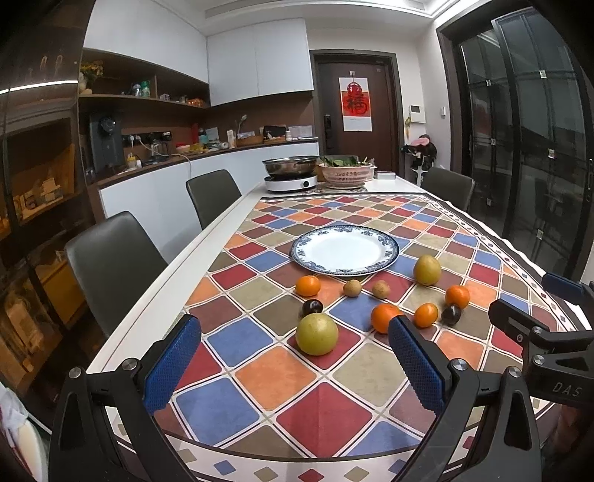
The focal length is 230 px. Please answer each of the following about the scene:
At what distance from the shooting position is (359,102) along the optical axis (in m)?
2.108

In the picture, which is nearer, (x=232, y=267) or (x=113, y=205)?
(x=232, y=267)

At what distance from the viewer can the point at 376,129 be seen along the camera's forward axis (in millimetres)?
2232

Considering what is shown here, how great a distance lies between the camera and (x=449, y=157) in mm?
1648

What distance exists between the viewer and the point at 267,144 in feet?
6.619

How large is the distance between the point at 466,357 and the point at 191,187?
3.550ft

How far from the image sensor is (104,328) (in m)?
0.520

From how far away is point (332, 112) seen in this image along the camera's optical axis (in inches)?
86.51

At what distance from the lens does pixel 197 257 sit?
50.6 cm

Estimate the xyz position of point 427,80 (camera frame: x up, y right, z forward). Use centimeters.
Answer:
(183.1, 141.4, 159.3)

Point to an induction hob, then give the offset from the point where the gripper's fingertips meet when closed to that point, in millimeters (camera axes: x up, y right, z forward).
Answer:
[289, 184], offset (328, -22, 829)

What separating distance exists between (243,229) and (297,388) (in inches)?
19.81

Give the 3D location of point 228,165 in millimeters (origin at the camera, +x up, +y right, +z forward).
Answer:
(824, -626, 2008)

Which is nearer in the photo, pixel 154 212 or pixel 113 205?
pixel 113 205

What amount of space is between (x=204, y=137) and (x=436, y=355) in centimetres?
269.0

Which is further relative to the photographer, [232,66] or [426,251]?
[232,66]

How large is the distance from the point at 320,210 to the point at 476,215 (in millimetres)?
1759

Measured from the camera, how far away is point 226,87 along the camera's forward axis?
1.725 meters
